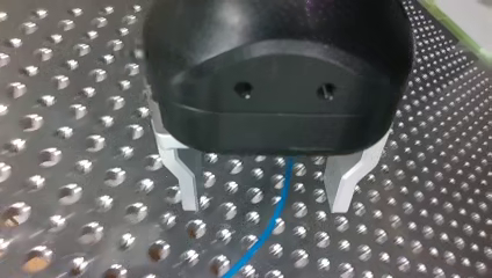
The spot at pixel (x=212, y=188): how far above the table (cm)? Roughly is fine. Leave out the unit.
0
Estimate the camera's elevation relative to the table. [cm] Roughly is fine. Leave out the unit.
20
